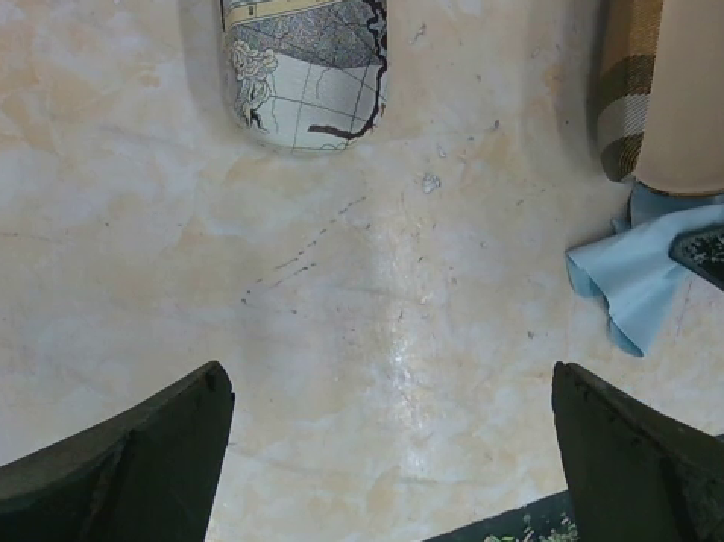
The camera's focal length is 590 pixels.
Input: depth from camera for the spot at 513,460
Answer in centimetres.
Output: Around 28.7 centimetres.
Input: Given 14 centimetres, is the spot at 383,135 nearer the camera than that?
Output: No.
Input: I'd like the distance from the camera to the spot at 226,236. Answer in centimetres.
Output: Around 23.9 centimetres.
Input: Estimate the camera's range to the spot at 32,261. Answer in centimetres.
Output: Around 21.7 centimetres.
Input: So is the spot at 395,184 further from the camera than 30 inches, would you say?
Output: No.
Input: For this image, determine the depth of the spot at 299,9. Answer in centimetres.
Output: Around 20.8 centimetres.
